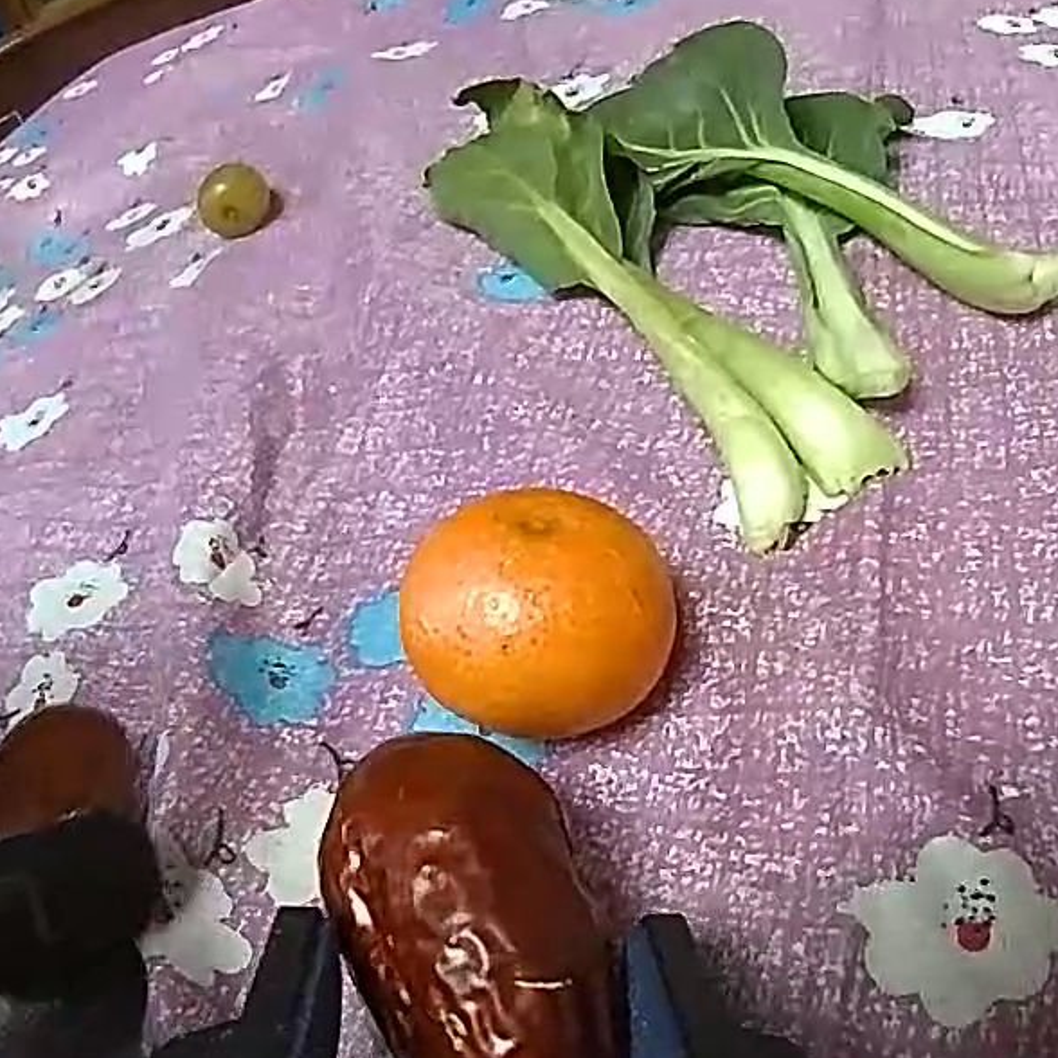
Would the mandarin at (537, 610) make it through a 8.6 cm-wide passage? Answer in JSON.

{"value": true}

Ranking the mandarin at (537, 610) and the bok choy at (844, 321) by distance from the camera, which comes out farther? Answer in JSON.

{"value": "bok choy"}

